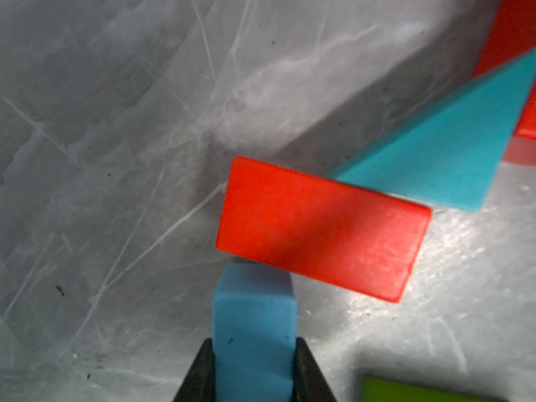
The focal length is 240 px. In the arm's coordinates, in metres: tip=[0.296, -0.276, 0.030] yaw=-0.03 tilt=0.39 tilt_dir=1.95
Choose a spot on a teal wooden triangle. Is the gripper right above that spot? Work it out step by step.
Teal wooden triangle: pixel (435, 162)
Where the gripper would land: (263, 349)
Error right in the picture: about 0.050 m
Error up in the picture: about 0.067 m
Picture right, in the arm's axes = (cos(yaw), sin(yaw)) = (cos(-0.03), sin(-0.03)) = (1.000, -0.030)
Picture up, in the arm's axes = (-sin(yaw), cos(yaw)) = (0.030, 1.000)
Move = error right * picture right + error up * picture up = 0.050 * (1.000, -0.030) + 0.067 * (0.030, 1.000) = (0.052, 0.066) m
Goal = tip + move = (0.296, -0.276) + (0.052, 0.066) = (0.348, -0.210) m
Length of the move = sqrt(0.052^2 + 0.066^2) = 0.084 m
Lined up (within 0.02 m)? 0.084 >= 0.02, so no
